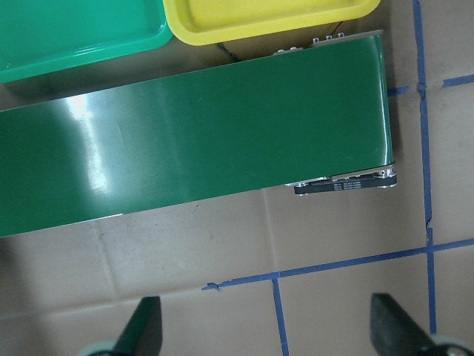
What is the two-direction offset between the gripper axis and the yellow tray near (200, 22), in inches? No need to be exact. 2 inches left, then 9 inches up
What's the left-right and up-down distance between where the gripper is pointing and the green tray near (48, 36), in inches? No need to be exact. 10 inches left, then 8 inches up
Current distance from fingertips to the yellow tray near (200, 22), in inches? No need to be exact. 15 inches
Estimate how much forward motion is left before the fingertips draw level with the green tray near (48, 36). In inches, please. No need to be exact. 12 inches
